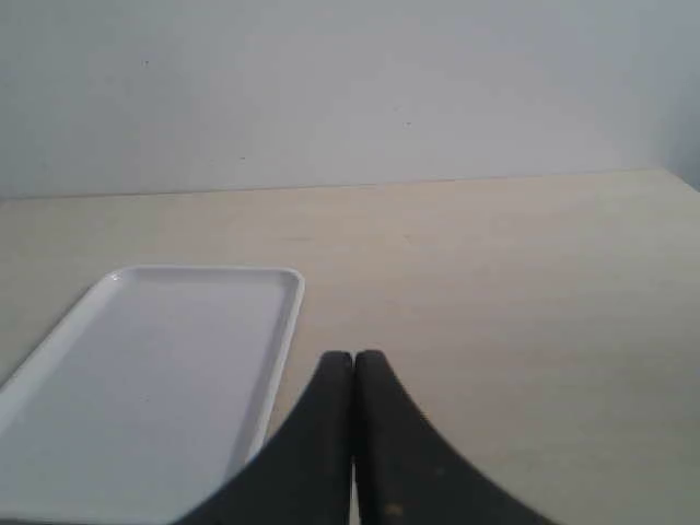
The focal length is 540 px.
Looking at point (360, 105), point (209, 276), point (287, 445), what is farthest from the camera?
point (360, 105)

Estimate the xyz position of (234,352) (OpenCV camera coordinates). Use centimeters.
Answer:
(-8.9, 8.7, 42.1)

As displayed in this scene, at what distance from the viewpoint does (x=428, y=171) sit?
2.246ft

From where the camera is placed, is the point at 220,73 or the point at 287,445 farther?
the point at 220,73

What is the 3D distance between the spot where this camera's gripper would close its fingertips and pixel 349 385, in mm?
22

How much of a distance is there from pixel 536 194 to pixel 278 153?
31.8 centimetres

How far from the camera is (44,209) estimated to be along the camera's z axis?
660 millimetres

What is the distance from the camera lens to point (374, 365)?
10.7 cm

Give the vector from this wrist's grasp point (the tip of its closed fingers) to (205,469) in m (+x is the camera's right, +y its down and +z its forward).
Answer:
(-0.089, 0.105, 0.211)

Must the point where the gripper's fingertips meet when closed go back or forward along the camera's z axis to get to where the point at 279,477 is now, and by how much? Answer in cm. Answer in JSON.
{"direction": "back", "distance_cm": 4.9}

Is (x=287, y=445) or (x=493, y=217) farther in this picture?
(x=493, y=217)

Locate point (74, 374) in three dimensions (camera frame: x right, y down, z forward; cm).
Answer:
(-20.4, 9.9, 40.6)

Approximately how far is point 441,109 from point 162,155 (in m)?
0.343

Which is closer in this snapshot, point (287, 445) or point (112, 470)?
point (287, 445)

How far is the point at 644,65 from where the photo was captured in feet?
2.021

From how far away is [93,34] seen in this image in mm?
582

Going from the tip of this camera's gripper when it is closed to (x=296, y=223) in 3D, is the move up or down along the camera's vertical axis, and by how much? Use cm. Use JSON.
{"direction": "up", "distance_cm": 5.4}

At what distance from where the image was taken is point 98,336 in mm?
444

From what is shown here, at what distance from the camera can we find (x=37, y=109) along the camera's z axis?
0.627 meters

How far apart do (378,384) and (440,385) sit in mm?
301

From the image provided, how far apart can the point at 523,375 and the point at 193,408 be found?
0.234 m

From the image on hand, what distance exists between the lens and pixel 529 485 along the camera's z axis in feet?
1.031

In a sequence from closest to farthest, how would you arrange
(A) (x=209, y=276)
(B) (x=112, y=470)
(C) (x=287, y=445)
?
(C) (x=287, y=445) → (B) (x=112, y=470) → (A) (x=209, y=276)

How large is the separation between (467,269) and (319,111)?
0.263 meters

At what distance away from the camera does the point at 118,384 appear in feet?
1.297

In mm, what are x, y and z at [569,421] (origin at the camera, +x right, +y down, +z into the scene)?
(143, 117, 353)

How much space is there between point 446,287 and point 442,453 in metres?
0.418
